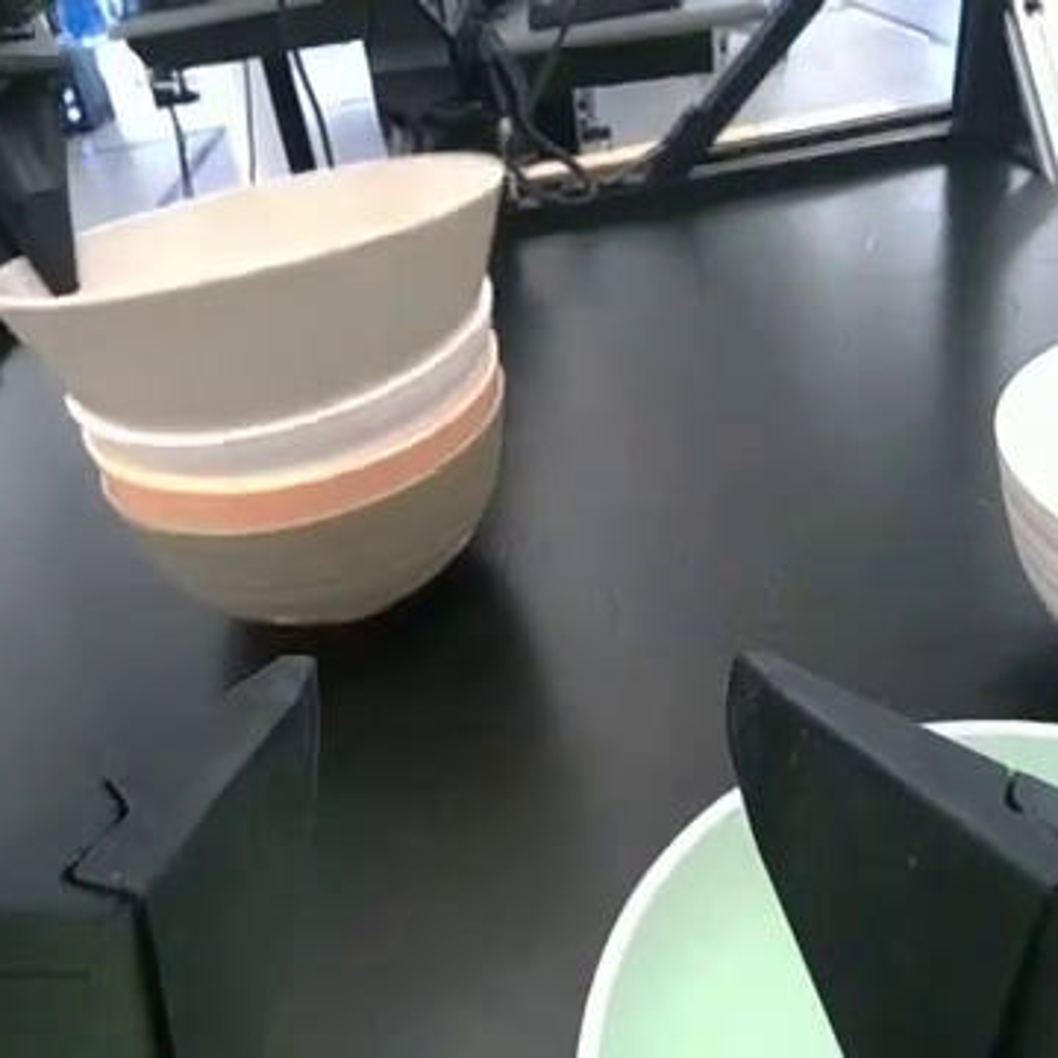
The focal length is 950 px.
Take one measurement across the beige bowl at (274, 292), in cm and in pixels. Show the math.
Real span ≈ 13.9 cm
Edges: (42, 356), (486, 250)
Span in the image = √((486 − 42)² + (356 − 250)²) = 456 px
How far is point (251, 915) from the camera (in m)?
0.079
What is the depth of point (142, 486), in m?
0.309
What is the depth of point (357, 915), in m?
0.268
